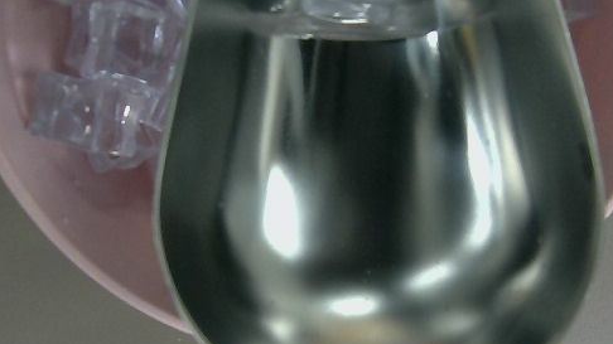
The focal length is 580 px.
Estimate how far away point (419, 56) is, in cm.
15.0
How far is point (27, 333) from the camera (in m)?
0.264
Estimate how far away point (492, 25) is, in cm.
14.7
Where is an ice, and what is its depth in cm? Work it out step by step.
Pixel: (96, 115)
Edge pixels: (89, 154), (104, 77)
Size in pixels = sqrt((104 - 89)**2 + (154 - 77)**2) = 78 px
Actual size ~ 2.3 cm
Depth = focal length * actual size / size in pixels = 580 * 2.3 / 78 = 17.1 cm
